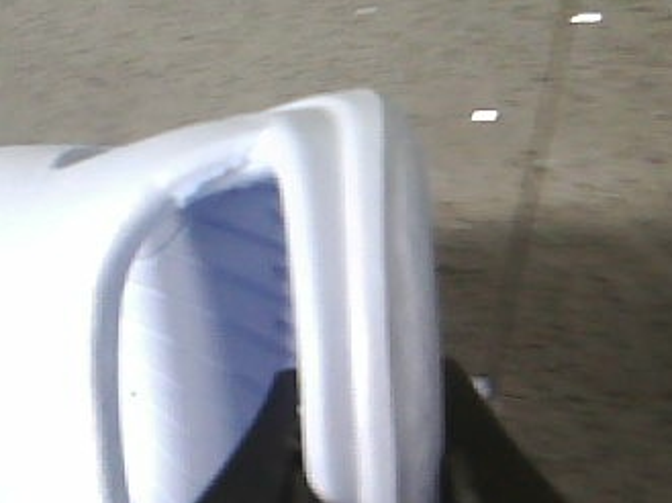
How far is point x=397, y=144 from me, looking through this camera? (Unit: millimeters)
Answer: 107 millimeters
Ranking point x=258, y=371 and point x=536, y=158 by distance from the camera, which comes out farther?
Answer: Point x=536, y=158
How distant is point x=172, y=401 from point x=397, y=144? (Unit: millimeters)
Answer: 80 millimeters
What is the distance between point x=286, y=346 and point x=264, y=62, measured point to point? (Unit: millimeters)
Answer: 323 millimeters
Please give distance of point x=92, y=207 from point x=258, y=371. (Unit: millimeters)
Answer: 50 millimeters
